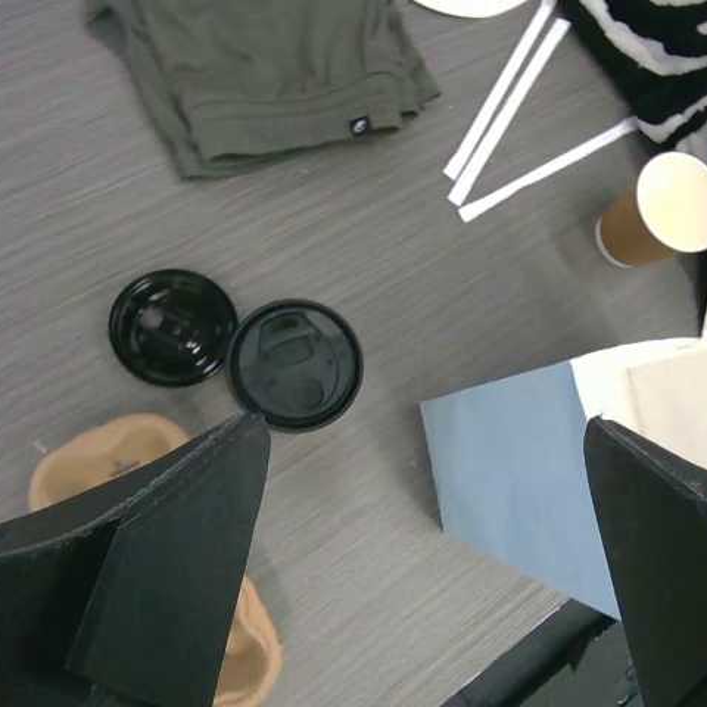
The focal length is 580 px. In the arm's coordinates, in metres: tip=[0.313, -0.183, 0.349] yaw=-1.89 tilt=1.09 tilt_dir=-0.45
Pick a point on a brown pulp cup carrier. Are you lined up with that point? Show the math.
Brown pulp cup carrier: at (128, 442)
Going straight down, the gripper lands at: (326, 459)
Gap right in the picture ≈ -0.139 m
Gap up in the picture ≈ 0.009 m
Picture right, in the arm's axes = (cos(yaw), sin(yaw)) = (cos(-1.89), sin(-1.89)) = (-0.314, -0.949)
Picture up, in the arm's axes = (-sin(yaw), cos(yaw)) = (0.949, -0.314)
Move = gap right × picture right + gap up × picture up = -0.139 × (-0.314, -0.949) + 0.009 × (0.949, -0.314) = (0.052, 0.129) m
New position = tip + move = (0.313, -0.183) + (0.052, 0.129) = (0.365, -0.054) m
Distance to move = √(0.052² + 0.129²) = 0.139 m
Lined up (within 0.02 m)? 0.139 ≥ 0.02, so no
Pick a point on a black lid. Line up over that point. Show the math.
Black lid: at (174, 320)
Going straight down, the gripper lands at: (326, 459)
Gap right in the picture ≈ -0.121 m
Gap up in the picture ≈ 0.103 m
Picture right, in the arm's axes = (cos(yaw), sin(yaw)) = (cos(-1.89), sin(-1.89)) = (-0.314, -0.949)
Picture up, in the arm's axes = (-sin(yaw), cos(yaw)) = (0.949, -0.314)
Move = gap right × picture right + gap up × picture up = -0.121 × (-0.314, -0.949) + 0.103 × (0.949, -0.314) = (0.136, 0.082) m
New position = tip + move = (0.313, -0.183) + (0.136, 0.082) = (0.449, -0.101) m
Distance to move = √(0.136² + 0.082²) = 0.159 m
Already lined up (within 0.02 m)? 0.159 ≥ 0.02, so no
